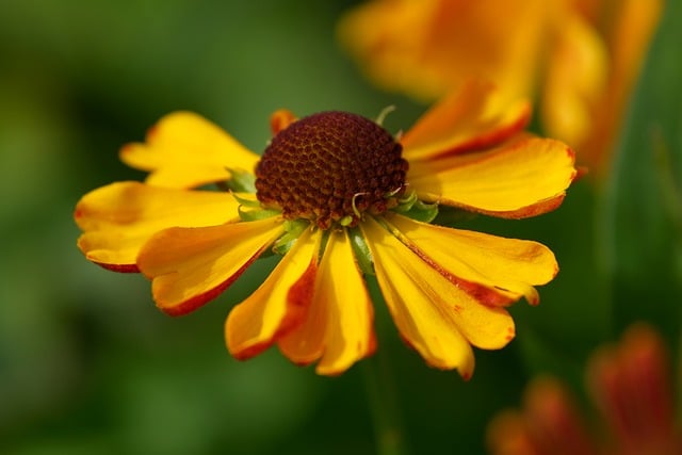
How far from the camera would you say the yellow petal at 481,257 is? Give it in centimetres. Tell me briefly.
Maybe 18.1 cm.
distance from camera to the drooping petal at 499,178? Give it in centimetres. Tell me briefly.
Around 19.4 cm.
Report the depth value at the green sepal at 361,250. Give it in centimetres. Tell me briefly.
Somewhere near 18.8 cm.
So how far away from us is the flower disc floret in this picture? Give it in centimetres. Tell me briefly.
19.3 cm, roughly.
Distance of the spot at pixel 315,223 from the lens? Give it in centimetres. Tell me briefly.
Approximately 19.1 cm.
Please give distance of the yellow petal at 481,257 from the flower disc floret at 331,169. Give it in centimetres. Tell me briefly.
It's about 2.2 cm.
